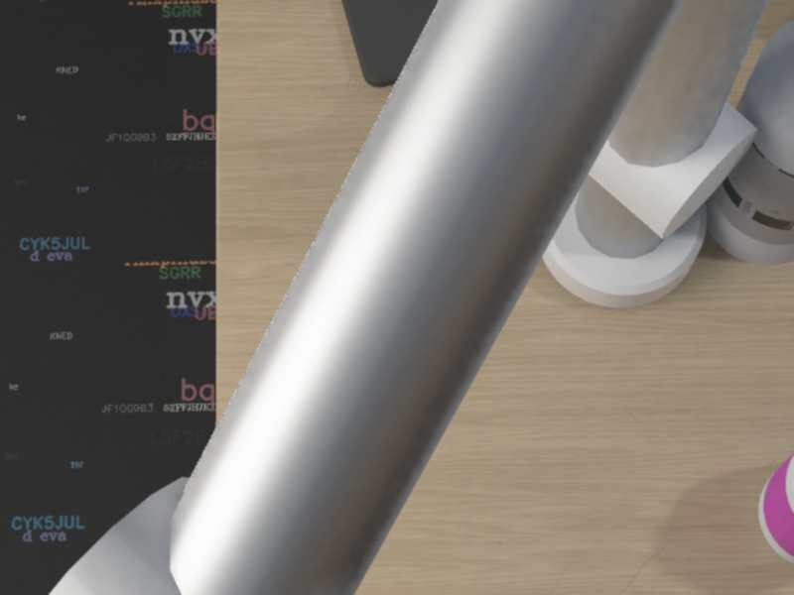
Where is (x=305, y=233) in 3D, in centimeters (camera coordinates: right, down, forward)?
(-5.3, -3.7, 117.8)

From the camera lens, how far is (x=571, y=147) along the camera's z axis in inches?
20.05

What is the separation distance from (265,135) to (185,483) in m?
0.640

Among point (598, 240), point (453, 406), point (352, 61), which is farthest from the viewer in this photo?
point (352, 61)

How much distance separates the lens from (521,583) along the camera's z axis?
1124 millimetres

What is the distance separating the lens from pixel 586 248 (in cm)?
113.9

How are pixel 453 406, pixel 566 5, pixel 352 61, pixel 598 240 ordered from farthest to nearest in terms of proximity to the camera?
pixel 352 61 → pixel 598 240 → pixel 453 406 → pixel 566 5

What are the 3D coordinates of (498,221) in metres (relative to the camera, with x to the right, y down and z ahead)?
(0.025, -0.019, 0.510)

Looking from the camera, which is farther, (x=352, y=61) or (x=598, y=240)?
(x=352, y=61)

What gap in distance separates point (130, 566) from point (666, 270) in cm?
63.5

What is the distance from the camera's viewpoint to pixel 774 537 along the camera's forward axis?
3.651ft

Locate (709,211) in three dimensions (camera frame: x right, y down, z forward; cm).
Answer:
(17.7, -4.9, 116.3)

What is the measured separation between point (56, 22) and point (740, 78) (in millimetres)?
908

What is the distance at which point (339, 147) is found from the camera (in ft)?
3.911

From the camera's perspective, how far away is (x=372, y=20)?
1200mm

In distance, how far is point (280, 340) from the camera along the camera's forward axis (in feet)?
1.749

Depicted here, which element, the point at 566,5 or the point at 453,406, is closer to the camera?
the point at 566,5

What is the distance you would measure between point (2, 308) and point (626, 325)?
0.849m

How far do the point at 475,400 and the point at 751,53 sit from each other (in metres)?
0.266

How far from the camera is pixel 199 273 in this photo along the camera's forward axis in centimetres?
186.9

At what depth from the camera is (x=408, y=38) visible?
1197mm

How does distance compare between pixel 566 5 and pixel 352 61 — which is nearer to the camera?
pixel 566 5
